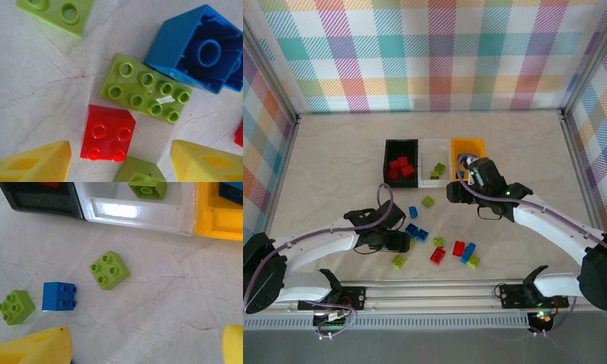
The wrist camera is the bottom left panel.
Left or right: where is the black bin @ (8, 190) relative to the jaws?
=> left
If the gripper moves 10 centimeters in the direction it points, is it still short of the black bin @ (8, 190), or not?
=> Yes.
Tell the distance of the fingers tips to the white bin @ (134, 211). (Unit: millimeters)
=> 147
